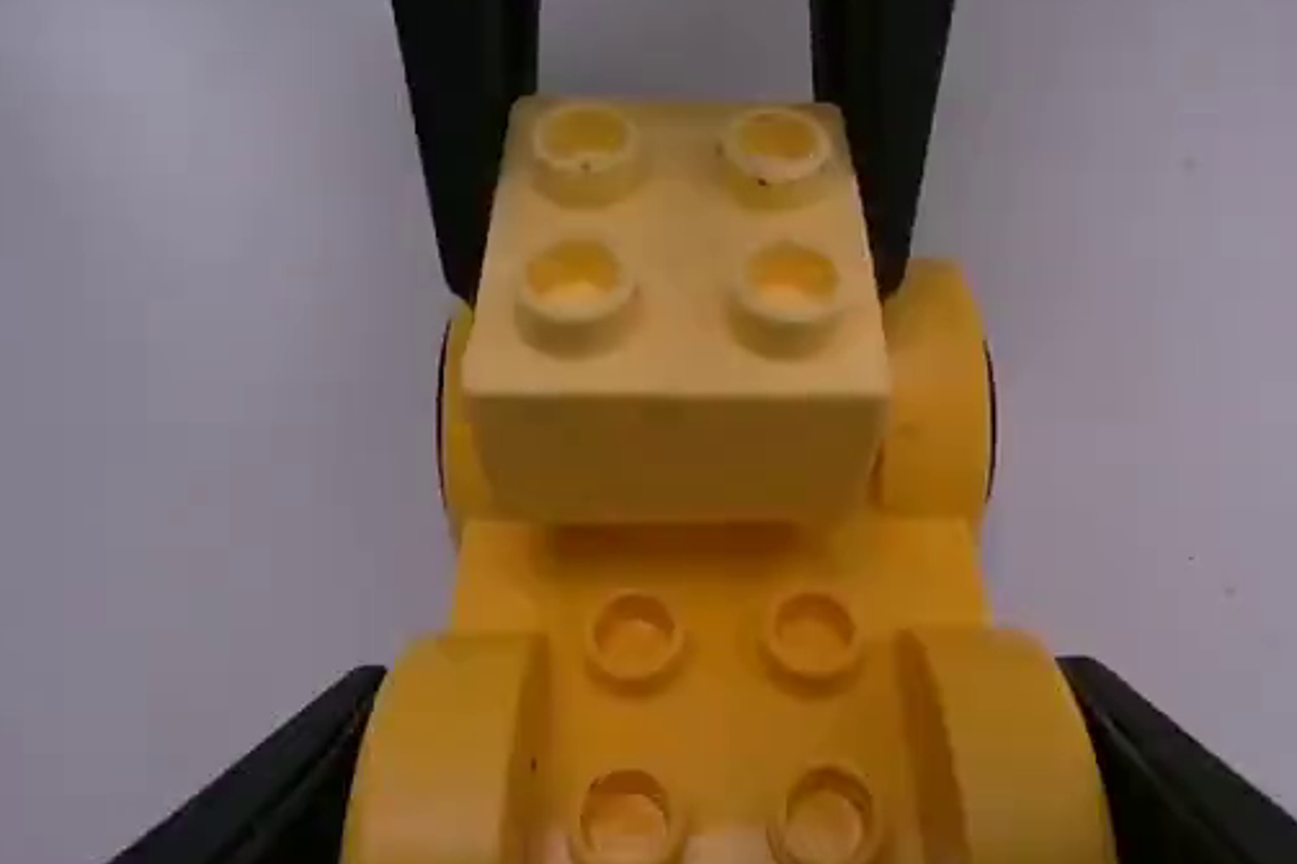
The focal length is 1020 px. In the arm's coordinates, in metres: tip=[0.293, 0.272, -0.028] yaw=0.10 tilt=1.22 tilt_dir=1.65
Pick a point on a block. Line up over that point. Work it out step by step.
Block: at (676, 359)
Spot straight below the gripper: (735, 723)
Gap right in the image: about -0.006 m
Gap up in the image: about 0.017 m
Image right, in the arm's axes = (cos(yaw), sin(yaw)) = (cos(0.10), sin(0.10)) = (0.995, 0.100)
Image up, in the arm's axes = (-sin(yaw), cos(yaw)) = (-0.100, 0.995)
Move = gap right * image right + gap up * image up = -0.006 * (0.995, 0.100) + 0.017 * (-0.100, 0.995) = (-0.008, 0.016) m
Goal = tip + move = (0.293, 0.272) + (-0.008, 0.016) = (0.285, 0.288) m
Distance to move = sqrt((-0.008)^2 + 0.016^2) = 0.018 m
Lined up already (within 0.02 m)? 0.018 < 0.02, so yes
